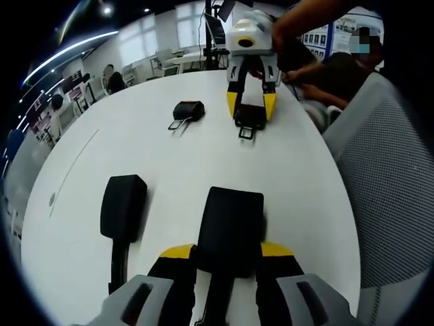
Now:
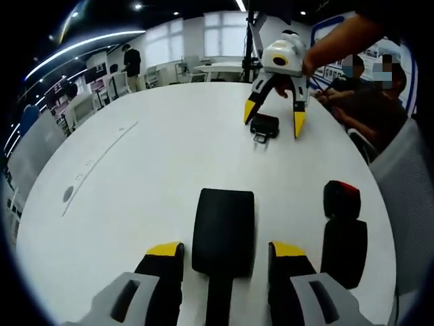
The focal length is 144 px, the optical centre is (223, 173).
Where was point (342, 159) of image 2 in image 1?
[277, 130]
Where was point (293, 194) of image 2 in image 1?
[191, 172]
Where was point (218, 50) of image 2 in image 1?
[192, 40]
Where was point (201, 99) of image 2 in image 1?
[150, 96]
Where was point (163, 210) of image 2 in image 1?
[99, 195]
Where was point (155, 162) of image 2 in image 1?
[101, 160]
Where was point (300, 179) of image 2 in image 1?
[204, 156]
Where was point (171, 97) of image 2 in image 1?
[128, 99]
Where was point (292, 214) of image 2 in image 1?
[184, 190]
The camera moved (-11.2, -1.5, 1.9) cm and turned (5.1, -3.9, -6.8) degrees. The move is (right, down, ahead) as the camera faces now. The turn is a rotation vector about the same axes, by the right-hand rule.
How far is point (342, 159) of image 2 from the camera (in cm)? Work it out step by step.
Same point in image 1: (277, 130)
Lens distortion: too large to triangulate
Depth by eye ≈ 20.0 cm
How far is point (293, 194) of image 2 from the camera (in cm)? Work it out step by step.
Same point in image 1: (191, 172)
Lens distortion: too large to triangulate
Depth by eye ≈ 15.6 cm
